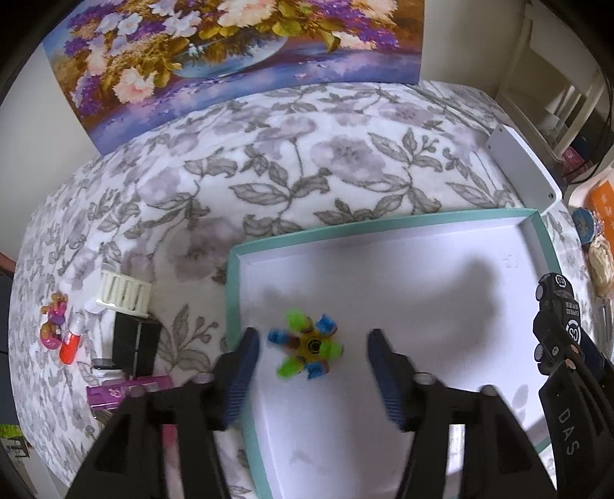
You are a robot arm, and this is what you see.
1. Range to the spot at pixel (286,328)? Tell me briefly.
The camera is 16.4 cm from the spot at pixel (286,328).
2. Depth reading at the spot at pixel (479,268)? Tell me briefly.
Estimated at 16.5 cm.
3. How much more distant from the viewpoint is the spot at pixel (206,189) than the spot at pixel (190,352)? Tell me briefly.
Approximately 4.8 cm.
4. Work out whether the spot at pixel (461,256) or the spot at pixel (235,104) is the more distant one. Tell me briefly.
Probably the spot at pixel (235,104).
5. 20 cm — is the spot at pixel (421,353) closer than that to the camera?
yes
